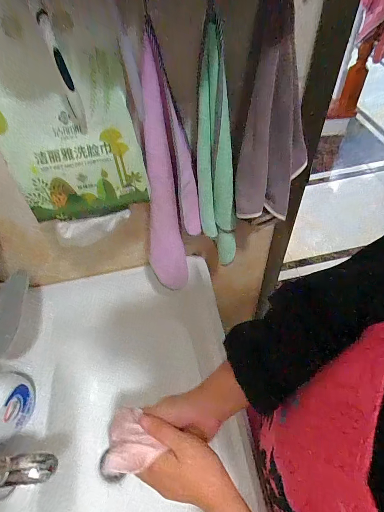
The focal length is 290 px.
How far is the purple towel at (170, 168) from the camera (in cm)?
45.8
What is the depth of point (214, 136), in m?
0.428
